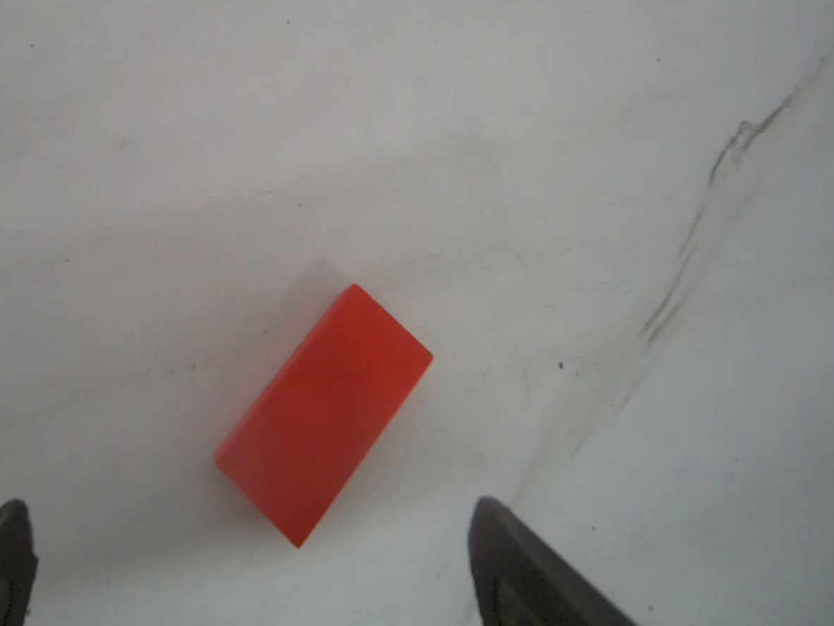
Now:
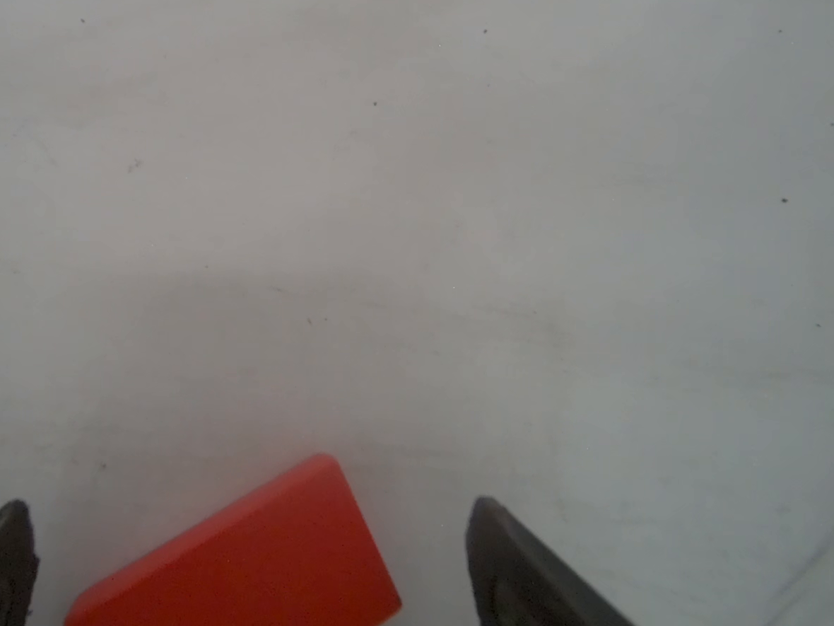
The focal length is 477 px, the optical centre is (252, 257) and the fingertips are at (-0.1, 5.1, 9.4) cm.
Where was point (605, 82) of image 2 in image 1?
out of view
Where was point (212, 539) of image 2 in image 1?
[291, 370]
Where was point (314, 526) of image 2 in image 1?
[357, 332]
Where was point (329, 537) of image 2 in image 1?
[369, 334]
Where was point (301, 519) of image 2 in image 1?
[347, 331]
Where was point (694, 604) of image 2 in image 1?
[626, 284]
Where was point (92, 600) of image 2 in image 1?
[226, 441]
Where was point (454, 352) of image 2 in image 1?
[412, 183]
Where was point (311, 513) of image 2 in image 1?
[350, 328]
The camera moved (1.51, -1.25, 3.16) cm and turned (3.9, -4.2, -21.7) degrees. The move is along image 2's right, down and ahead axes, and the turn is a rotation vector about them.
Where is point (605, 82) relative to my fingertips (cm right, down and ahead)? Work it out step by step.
Same point in image 1: out of view, so can't triangulate
Depth by eye ≈ 15.5 cm
Right of the camera ≈ 11.5 cm
Down from the camera ≈ -5.3 cm
From the fingertips = (right, down, depth) - fingertips = (11.5, -5.3, 15.5) - (-0.1, 5.1, 9.4) = (11.6, -10.4, 6.1) cm
Between the fingers? no
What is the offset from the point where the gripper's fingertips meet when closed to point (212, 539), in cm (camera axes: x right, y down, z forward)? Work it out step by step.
Same point in image 1: (291, 370)
Lens distortion: small
Corrected for the turn = (291, 370) rotated by (-3.9, 4.2, 21.7) degrees = (275, 418)
Parallax in y = 418 - 539 = -121 px
Pixels from centre = 418 - 257 = 161 px
Depth = (focal length × move down - pixels from centre × move ahead) / parallax = (477 × (-1.25) - 161 × 3.16) / (-121) = (-596.25 - 508.76) / (-121) = -1105.01 / (-121) = 9.1 cm
Right of the camera ≈ -0.8 cm
Down from the camera ≈ 5.0 cm
From the fingertips = (right, down, depth) - fingertips = (-0.8, 5.0, 9.1) - (-0.1, 5.1, 9.4) = (-0.7, -0.1, -0.3) cm
Between the fingers? yes
